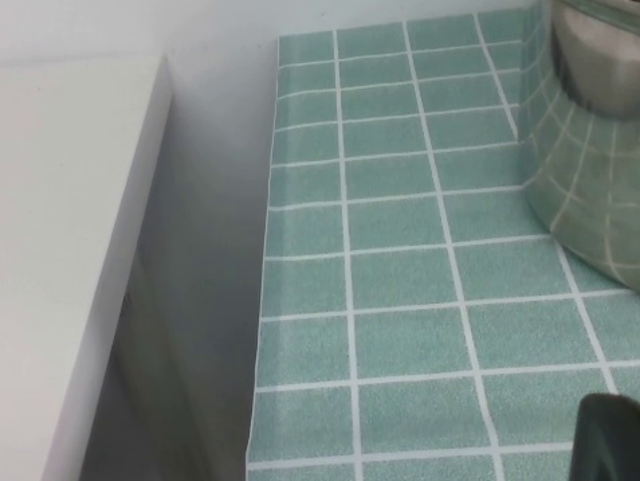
Checking: how far is the surface at (295, 19) from my camera right now (inches)? Reply in plain English.
=> Roughly 22.7 inches from the viewpoint.
Relative to the camera, is the surface at (313, 176) nearer than the surface at (215, 175)?
=> yep
Estimate how far from the lens the surface at (12, 112) is. Answer in inches. Reply in plain English.
=> Looks like 21.6 inches.
Range to the surface at (148, 112) (inches)? Reply in plain English.
=> Close to 21.0 inches.
Which one is closer to the lens, the surface at (383, 77) or the surface at (408, 176), in this image? Reply in plain English.
=> The nearer one is the surface at (408, 176).
If I drew a straight line from the surface at (215, 175) to the surface at (295, 19), how long would it be (inches)? Reply in plain English.
=> Close to 5.7 inches.
